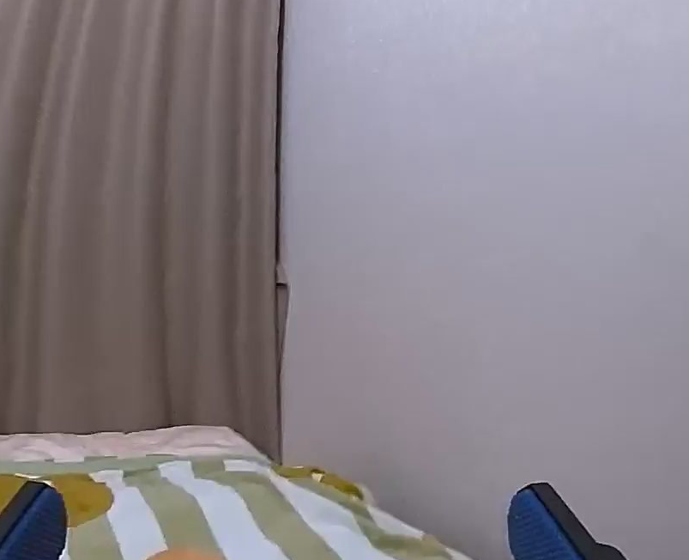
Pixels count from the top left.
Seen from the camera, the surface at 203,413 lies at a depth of 119.9 centimetres.
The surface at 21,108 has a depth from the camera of 102.8 centimetres.
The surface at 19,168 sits 104.1 centimetres from the camera.
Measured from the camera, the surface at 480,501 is 70.9 centimetres away.
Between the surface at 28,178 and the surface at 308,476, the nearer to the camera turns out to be the surface at 308,476.
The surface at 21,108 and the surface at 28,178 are 17.4 centimetres apart.
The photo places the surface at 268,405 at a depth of 124.4 centimetres.
